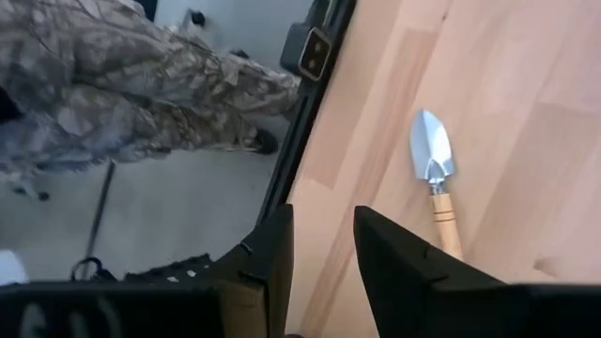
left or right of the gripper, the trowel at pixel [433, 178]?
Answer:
right
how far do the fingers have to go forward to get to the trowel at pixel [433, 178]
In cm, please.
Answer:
16.7
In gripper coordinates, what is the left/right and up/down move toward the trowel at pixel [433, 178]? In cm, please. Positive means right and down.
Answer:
(11.4, 5.3)
